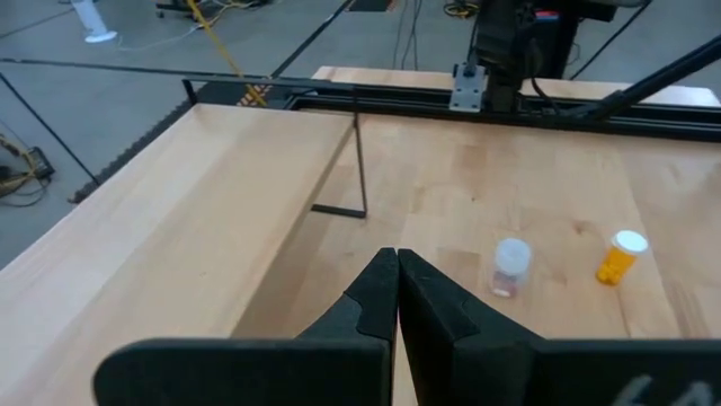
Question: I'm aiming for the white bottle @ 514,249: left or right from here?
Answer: To reach the white bottle @ 514,249, the hand has to go right.

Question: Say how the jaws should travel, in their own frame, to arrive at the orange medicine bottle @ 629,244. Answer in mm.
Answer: Measured from the fingertips in the end effector's frame, the orange medicine bottle @ 629,244 lies 240 mm right, 95 mm down and 213 mm forward.

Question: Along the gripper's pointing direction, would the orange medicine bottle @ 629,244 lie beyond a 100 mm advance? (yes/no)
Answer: yes

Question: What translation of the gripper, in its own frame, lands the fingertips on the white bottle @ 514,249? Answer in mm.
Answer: The fingertips will meet the white bottle @ 514,249 after a gripper-frame move of 134 mm right, 104 mm down and 220 mm forward.

